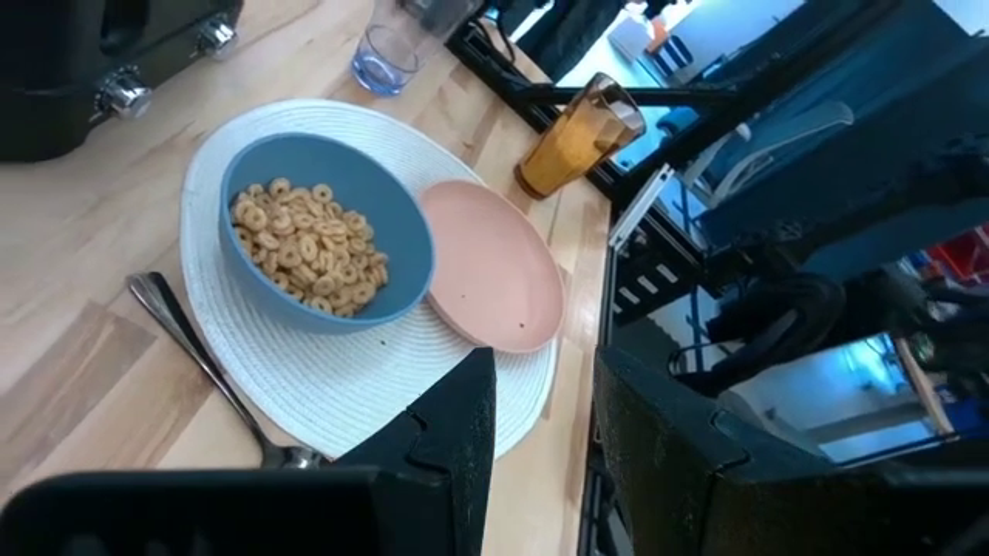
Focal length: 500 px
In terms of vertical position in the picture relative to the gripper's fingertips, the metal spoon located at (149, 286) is further up.
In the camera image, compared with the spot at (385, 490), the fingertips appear higher.
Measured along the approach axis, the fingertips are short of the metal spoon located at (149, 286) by 20 cm.
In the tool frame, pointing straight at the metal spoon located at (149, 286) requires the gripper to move down.
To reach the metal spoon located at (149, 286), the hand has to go left.
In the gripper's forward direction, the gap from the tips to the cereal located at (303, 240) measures 24 cm.
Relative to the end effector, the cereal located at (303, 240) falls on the left.
